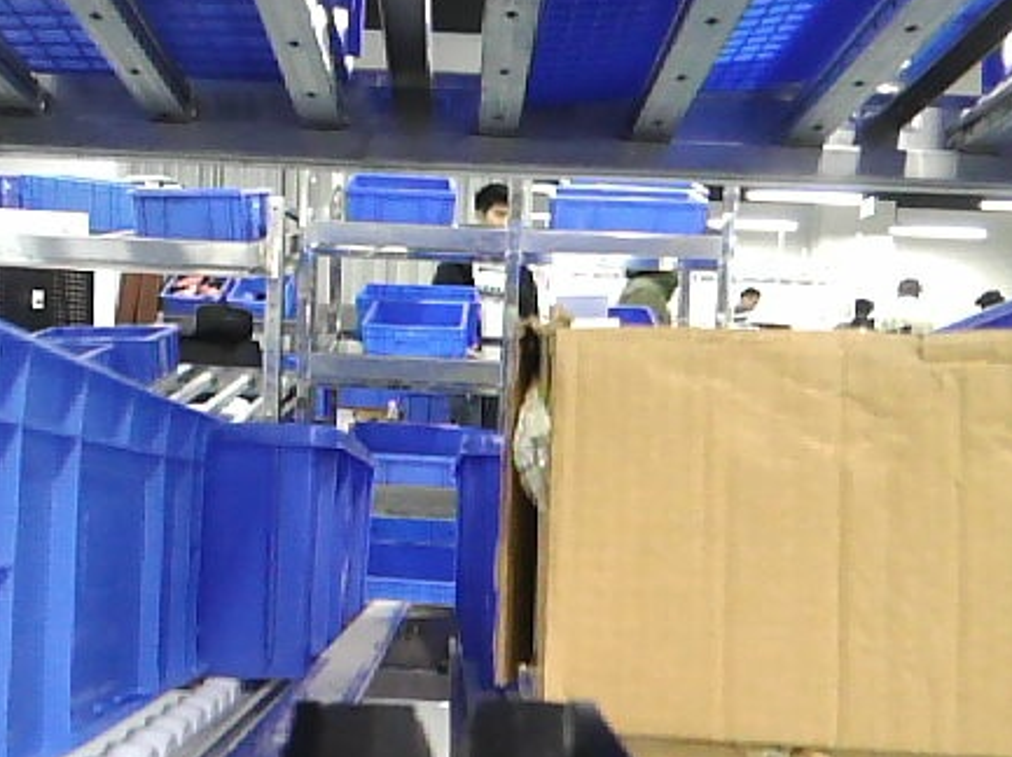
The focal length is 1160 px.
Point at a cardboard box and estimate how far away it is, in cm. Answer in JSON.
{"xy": [889, 554], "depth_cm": 42.2}
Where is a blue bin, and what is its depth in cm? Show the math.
Location: (286, 484)
Endpoints: (279, 675), (289, 426)
Size in the image = sqrt((289 - 279)^2 + (675 - 426)^2) = 249 px
True size: about 16.5 cm
Depth = focal length * true size / size in the image = 1160 * 16.5 / 249 = 76.9 cm
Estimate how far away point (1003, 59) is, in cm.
103.2
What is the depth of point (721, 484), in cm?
43.1
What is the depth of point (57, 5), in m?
0.96
